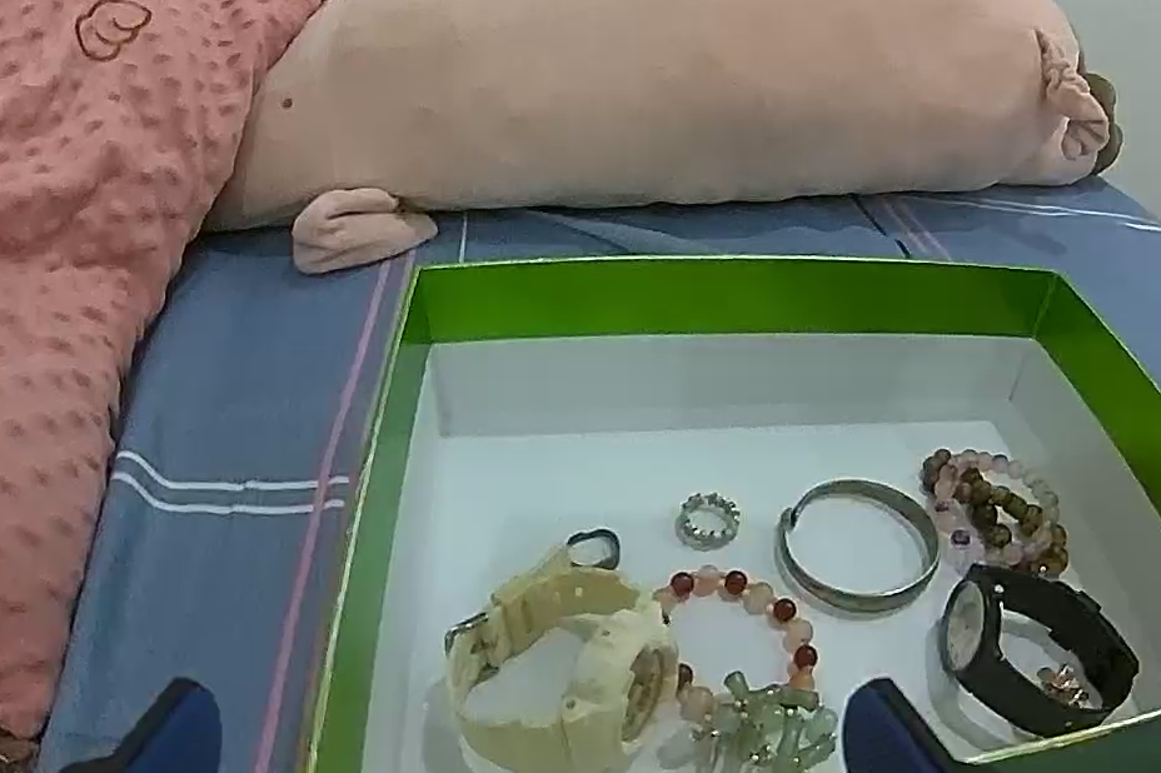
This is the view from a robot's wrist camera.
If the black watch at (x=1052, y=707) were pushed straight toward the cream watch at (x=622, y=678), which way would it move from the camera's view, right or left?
left
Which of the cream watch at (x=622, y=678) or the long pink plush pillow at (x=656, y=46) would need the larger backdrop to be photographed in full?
the long pink plush pillow
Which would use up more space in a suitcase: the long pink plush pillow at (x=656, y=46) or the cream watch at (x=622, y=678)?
the long pink plush pillow
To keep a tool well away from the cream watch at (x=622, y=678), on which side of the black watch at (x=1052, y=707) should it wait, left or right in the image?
right
